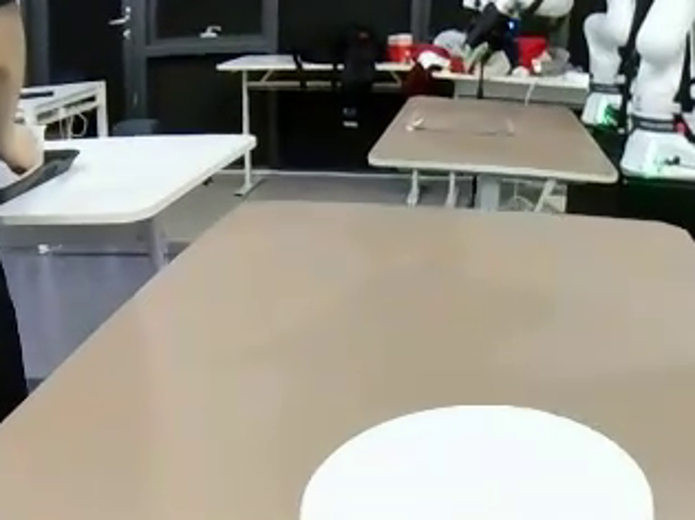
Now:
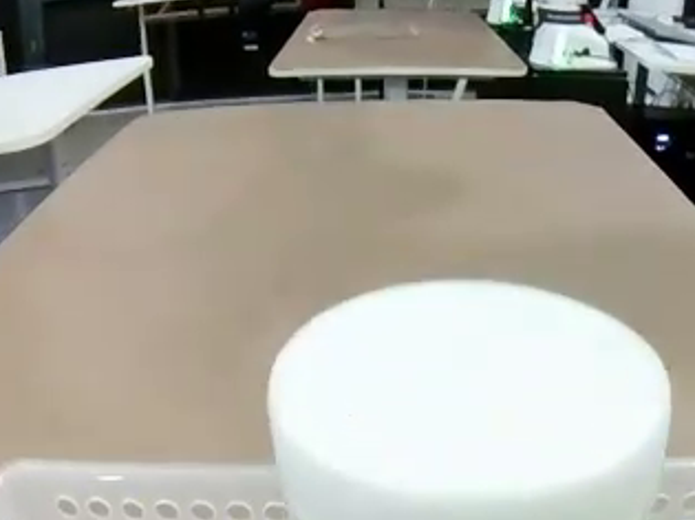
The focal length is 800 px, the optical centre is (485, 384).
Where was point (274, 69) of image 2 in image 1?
[373, 157]
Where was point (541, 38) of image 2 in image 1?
[633, 145]
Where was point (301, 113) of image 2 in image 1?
[394, 217]
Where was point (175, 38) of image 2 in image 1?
[275, 105]
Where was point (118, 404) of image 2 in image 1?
[212, 504]
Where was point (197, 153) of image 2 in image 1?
[295, 249]
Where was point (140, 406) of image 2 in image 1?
[233, 509]
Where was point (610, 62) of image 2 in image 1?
out of view
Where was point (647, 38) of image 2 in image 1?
out of view
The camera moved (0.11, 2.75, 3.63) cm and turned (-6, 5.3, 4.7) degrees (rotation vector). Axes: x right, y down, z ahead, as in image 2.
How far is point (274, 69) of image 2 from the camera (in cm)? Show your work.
In image 1: (373, 157)
Lens distortion: too large to triangulate
Depth ≈ 169.0 cm
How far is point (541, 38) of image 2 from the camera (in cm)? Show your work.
In image 1: (633, 145)
Lens distortion: too large to triangulate
Depth ≈ 182.6 cm
